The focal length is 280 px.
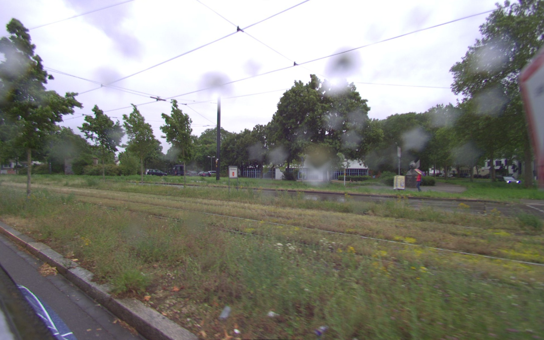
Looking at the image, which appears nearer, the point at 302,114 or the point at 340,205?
the point at 340,205

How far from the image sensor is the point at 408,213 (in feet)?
30.9

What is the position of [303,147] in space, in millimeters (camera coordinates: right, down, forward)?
(3805, -2202, 29907)

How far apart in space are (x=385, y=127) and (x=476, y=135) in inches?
966

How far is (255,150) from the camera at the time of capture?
4782 centimetres

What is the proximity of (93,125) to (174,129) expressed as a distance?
1133 centimetres

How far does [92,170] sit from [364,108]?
4245cm

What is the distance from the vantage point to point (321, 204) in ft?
38.0

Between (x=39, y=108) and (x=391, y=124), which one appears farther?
(x=391, y=124)

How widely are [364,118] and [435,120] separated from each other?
46382 mm

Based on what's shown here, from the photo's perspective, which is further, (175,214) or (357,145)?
(357,145)

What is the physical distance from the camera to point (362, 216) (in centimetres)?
915

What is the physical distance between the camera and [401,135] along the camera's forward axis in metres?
50.6

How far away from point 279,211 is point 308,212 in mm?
1044

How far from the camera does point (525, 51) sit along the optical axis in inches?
63.8

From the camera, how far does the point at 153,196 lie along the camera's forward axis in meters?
16.2

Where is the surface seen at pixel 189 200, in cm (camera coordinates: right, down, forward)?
(-404, 157, 1469)

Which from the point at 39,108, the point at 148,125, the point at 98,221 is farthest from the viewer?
the point at 148,125

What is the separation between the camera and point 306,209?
11.4m

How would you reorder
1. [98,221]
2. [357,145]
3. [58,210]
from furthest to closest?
[357,145]
[58,210]
[98,221]

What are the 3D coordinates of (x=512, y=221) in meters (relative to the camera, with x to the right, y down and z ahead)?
(6.84, 1.42, 7.88)

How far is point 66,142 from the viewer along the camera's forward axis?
5862 centimetres

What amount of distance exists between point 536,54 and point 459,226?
7.22 meters
